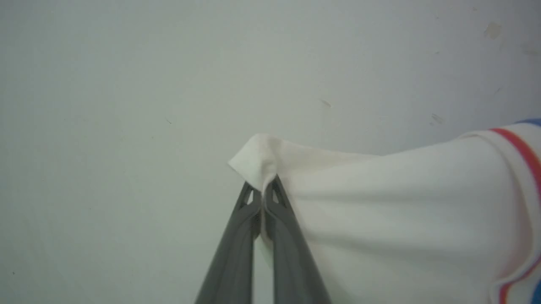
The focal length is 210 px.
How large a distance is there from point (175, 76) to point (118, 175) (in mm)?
194

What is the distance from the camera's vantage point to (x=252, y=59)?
0.322 m

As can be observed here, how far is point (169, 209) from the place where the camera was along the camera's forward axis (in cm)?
35.1

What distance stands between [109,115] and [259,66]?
0.259 metres

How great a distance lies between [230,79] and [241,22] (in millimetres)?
88

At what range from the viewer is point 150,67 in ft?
1.055

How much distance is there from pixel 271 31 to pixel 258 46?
0.030 meters

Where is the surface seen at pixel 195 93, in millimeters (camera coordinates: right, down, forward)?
(-115, -85, 326)

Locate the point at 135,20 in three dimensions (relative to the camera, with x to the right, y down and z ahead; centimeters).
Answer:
(-21.2, -20.2, 32.2)

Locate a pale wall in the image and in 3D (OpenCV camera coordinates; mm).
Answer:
(169,85), at (-156, -98, 324)

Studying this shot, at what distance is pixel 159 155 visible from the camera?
1.121 ft

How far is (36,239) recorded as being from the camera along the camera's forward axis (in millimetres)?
412

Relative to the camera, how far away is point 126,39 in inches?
12.75

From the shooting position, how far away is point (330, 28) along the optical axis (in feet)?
1.036

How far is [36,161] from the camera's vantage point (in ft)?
1.229
